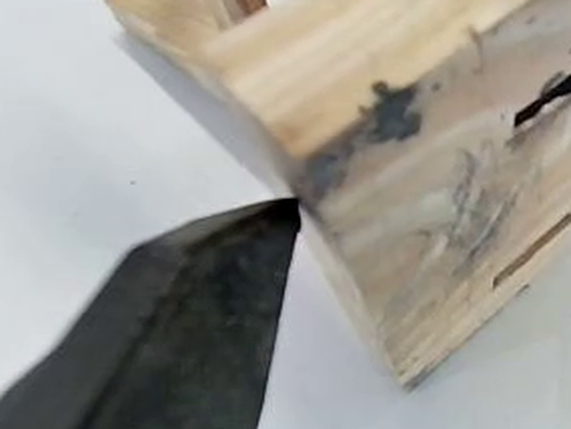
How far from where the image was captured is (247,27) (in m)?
0.07

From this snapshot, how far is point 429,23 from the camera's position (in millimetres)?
72

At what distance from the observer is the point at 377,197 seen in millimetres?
88

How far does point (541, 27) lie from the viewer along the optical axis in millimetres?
78

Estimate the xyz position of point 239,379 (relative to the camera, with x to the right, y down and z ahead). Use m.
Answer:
(-0.005, 0.021, 0.083)

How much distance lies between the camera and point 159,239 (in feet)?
0.26

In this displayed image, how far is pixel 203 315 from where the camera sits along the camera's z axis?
0.242ft

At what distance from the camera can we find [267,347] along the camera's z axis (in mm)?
92

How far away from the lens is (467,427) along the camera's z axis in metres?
0.17

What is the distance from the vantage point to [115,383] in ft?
0.20

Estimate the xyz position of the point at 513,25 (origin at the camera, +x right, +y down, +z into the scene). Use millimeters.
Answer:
(29, -25, 74)

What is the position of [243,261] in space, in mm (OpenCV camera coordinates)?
(-5, 6, 82)
